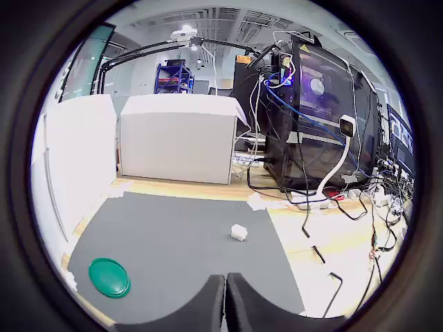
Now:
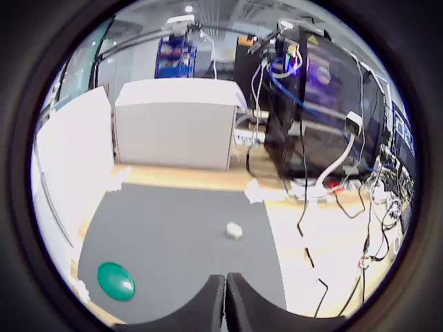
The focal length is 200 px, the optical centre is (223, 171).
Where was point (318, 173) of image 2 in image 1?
[318, 183]
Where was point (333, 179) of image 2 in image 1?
[333, 189]
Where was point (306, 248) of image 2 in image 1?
[314, 246]
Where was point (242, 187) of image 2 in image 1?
[244, 199]
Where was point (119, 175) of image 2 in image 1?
[121, 186]
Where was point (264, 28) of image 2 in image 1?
hidden
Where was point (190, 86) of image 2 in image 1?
[192, 99]
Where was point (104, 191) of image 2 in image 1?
[105, 198]
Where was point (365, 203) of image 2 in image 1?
[366, 206]
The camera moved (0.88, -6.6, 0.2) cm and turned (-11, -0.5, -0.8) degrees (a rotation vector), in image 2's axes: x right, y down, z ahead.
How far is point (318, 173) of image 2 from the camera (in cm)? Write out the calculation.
Match in image 1: (318, 183)
Lens distortion: too large to triangulate
Estimated depth ≈ 53.1 cm
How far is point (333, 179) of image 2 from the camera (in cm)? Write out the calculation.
Match in image 1: (333, 189)
Lens distortion: too large to triangulate
Estimated depth ≈ 54.5 cm
